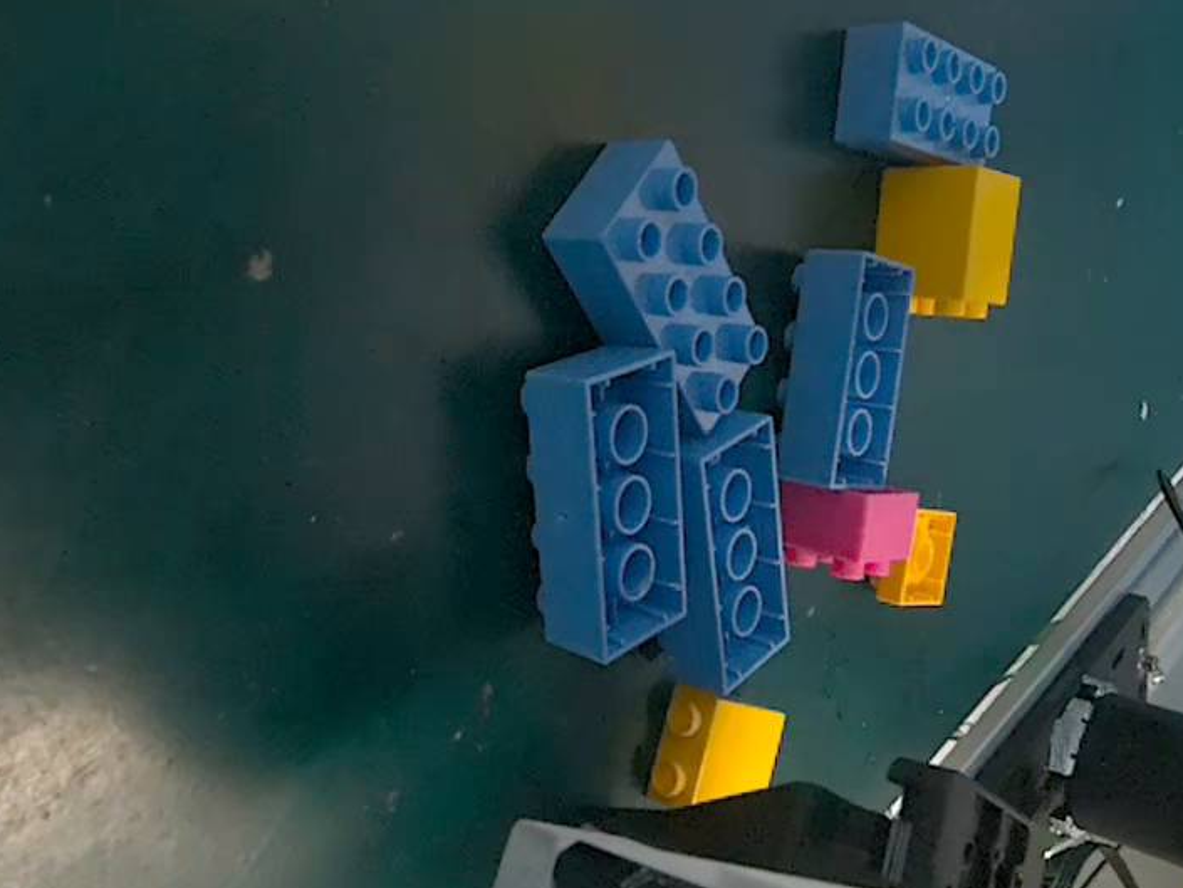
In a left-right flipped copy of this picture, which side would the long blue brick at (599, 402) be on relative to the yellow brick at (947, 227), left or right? right
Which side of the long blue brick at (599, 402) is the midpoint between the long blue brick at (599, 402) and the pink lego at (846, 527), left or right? right
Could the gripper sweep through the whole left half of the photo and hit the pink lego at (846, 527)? no
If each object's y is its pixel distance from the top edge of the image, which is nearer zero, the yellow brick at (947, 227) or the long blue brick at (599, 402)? the yellow brick
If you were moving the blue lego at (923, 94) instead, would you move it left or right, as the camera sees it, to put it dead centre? left
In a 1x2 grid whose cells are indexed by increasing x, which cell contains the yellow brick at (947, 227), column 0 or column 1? column 1
